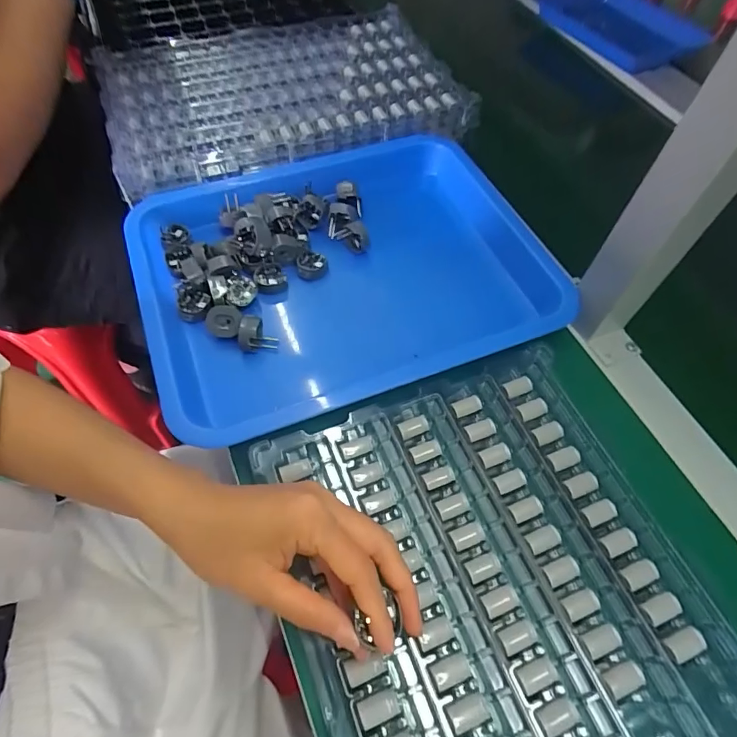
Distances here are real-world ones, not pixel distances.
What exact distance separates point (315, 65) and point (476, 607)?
57.9cm

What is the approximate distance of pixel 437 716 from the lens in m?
0.248

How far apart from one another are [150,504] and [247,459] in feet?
0.228

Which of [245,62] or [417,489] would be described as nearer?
[417,489]

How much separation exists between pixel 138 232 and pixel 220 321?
13.0cm

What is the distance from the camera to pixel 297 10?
0.656 meters

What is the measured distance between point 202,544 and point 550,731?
0.205 metres

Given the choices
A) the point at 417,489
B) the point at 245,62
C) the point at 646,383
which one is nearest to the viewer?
the point at 417,489

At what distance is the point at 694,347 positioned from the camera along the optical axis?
595 mm

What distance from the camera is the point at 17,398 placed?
0.971 feet

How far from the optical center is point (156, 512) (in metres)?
0.253

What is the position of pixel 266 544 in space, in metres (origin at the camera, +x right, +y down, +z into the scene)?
(-0.050, 0.087, 0.233)

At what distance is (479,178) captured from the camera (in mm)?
474

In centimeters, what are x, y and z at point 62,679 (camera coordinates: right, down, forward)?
(-20.1, 20.5, 31.1)

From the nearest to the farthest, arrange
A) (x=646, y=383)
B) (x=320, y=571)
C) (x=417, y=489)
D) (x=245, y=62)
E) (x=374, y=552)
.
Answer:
(x=374, y=552) < (x=320, y=571) < (x=417, y=489) < (x=646, y=383) < (x=245, y=62)

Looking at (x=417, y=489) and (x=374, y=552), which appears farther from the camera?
(x=417, y=489)

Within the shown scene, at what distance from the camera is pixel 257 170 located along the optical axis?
456 millimetres

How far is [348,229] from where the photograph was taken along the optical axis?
16.89 inches

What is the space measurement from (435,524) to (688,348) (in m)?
0.484

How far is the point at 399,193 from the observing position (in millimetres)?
506

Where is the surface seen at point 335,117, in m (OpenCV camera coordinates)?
(-0.034, -0.257, 0.484)

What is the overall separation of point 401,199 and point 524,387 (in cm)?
26.5

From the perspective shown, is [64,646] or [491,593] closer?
[491,593]
